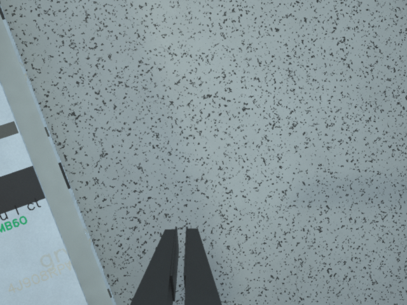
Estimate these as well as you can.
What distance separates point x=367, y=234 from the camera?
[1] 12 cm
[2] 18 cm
2
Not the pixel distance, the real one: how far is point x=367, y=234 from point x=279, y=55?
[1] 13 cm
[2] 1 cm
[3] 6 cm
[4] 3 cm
1
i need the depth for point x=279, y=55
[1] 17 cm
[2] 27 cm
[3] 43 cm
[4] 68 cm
1
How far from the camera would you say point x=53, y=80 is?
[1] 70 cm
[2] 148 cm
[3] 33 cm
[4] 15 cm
4
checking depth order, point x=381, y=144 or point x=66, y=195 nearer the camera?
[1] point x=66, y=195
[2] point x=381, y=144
1
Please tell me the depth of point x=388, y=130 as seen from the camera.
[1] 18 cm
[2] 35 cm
1
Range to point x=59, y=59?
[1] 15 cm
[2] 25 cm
1
